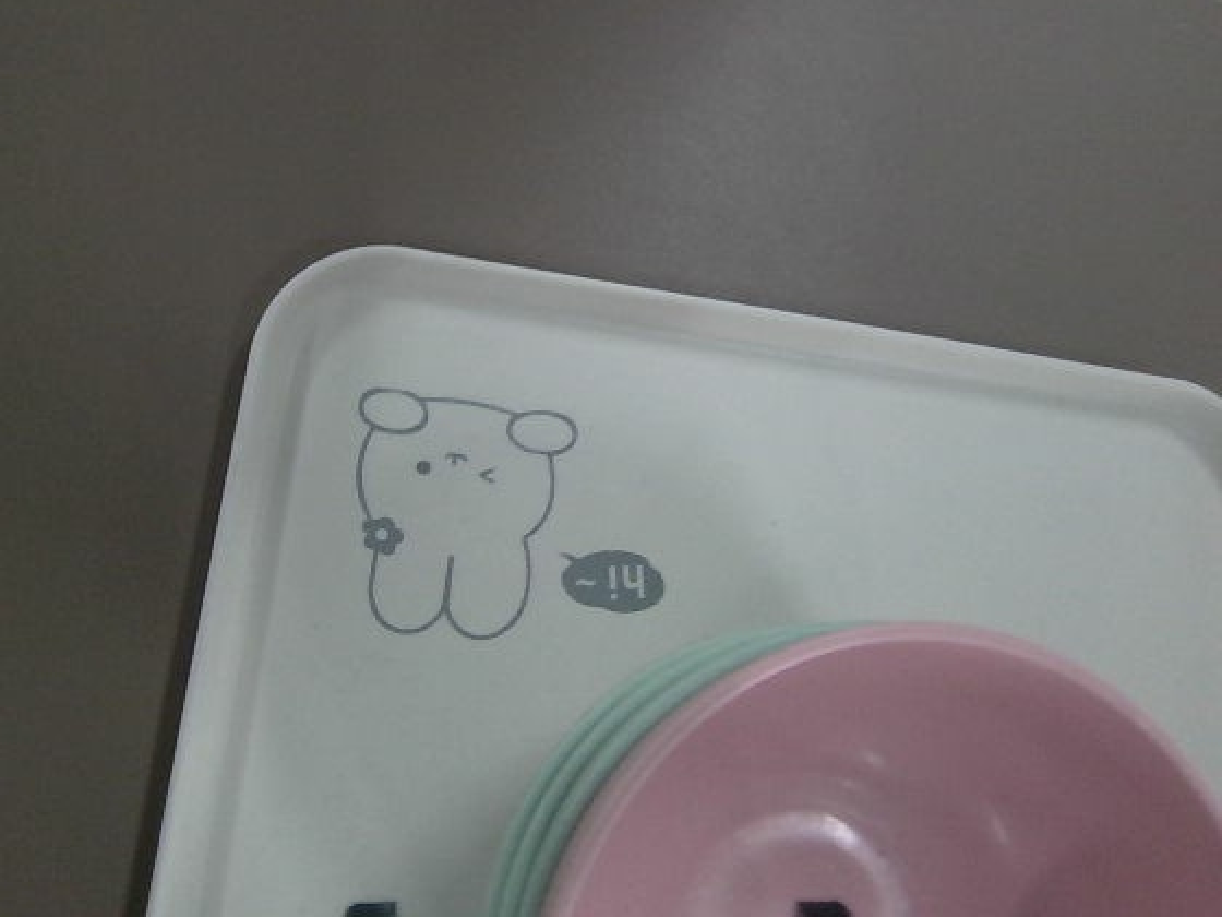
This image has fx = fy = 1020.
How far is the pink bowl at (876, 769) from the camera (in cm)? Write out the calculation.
True size ≈ 12.1 cm
Opposite edges: (618, 770), (1185, 770)
Size in pixels = 1185 - 618 = 567 px
Distance = focal length × true size / size in pixels = 1020 × 12.1 / 567 = 21.8 cm
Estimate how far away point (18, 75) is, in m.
0.278
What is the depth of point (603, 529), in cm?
27.7
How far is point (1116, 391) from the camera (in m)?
0.316
